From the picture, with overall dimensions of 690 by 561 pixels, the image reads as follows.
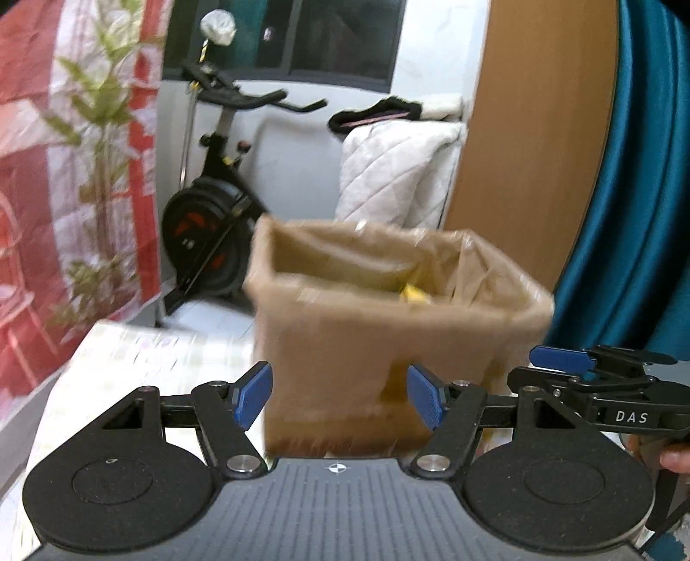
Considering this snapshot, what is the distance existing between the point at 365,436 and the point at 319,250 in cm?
24.2

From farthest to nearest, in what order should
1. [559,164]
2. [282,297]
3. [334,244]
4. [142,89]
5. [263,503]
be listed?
[142,89] > [559,164] > [334,244] > [282,297] > [263,503]

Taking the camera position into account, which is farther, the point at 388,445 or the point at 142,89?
the point at 142,89

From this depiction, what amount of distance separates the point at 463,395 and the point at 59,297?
3.377 ft

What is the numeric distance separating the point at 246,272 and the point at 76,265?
73.0 cm

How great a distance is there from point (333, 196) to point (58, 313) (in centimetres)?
116.9

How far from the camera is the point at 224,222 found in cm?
122.9

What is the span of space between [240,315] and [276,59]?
1.278 meters

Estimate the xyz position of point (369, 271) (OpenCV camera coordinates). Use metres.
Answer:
(0.037, -0.034, 0.463)

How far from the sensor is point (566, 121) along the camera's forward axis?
1.683ft

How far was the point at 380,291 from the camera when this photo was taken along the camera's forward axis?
47.9cm

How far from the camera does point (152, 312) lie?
46.45 inches

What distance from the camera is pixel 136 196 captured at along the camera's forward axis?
2.911ft

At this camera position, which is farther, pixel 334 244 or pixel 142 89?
pixel 142 89

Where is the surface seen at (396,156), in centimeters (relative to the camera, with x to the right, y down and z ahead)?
(14.0, -36.6, 81.3)

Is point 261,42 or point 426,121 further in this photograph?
point 261,42

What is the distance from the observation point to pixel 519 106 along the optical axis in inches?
21.22

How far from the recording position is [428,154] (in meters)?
0.794

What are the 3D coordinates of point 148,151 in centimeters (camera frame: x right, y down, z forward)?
(-63.1, -46.8, 86.9)

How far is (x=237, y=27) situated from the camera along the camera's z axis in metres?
1.244

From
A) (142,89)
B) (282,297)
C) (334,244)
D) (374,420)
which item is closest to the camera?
(282,297)

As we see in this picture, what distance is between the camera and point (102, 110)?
2.054 ft

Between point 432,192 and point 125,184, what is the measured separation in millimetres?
923
